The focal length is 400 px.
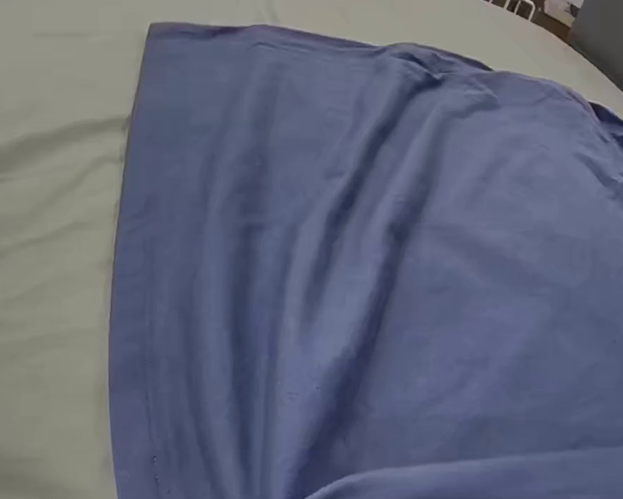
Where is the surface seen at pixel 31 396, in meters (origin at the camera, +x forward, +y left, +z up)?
(0.138, 0.122, -0.057)

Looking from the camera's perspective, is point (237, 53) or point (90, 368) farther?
point (237, 53)

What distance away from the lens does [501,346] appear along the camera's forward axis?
204 millimetres

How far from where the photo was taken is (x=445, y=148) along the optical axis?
317 mm

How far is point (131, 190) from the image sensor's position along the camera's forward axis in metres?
0.221

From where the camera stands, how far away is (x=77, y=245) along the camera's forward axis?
191 millimetres

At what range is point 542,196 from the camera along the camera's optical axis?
12.25 inches

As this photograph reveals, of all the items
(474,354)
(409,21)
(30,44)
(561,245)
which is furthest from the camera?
(409,21)

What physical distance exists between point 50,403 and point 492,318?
0.230 m

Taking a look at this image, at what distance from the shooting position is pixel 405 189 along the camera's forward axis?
263mm

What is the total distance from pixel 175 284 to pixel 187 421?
2.68 inches

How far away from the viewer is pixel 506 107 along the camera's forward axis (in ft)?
1.377

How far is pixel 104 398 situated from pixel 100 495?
0.042 metres

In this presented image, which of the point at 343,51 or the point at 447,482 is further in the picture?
the point at 343,51

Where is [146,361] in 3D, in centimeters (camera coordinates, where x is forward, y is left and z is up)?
(16.2, 7.3, -4.7)

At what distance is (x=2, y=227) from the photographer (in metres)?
0.191

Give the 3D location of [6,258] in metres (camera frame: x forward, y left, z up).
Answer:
(0.178, 0.163, 0.005)

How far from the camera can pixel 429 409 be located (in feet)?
0.575

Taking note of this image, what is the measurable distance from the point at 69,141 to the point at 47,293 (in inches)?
5.03

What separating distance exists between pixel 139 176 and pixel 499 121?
0.341 m

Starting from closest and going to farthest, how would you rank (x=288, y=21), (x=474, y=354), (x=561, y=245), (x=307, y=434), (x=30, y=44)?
1. (x=307, y=434)
2. (x=474, y=354)
3. (x=561, y=245)
4. (x=30, y=44)
5. (x=288, y=21)

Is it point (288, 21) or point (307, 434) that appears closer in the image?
point (307, 434)
